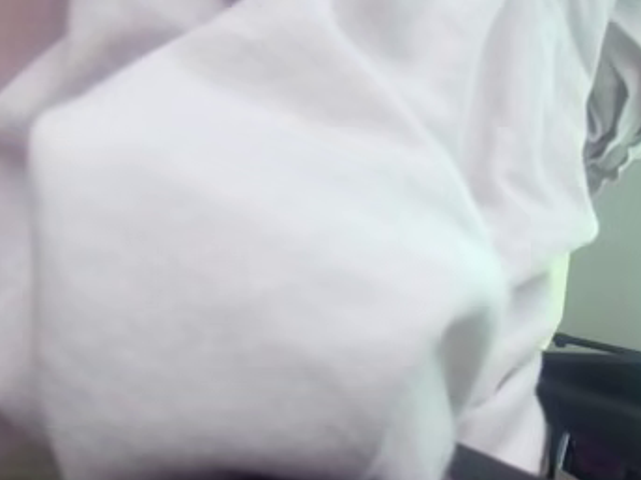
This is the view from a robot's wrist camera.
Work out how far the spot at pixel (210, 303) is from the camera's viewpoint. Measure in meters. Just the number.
0.076
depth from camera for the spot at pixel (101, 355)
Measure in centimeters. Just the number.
7.5
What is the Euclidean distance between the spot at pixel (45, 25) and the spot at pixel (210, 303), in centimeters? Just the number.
6.9
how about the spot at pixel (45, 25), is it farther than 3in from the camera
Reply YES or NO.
YES
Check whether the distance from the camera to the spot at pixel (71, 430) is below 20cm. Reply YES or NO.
YES
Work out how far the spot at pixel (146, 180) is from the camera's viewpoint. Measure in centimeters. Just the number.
8.2
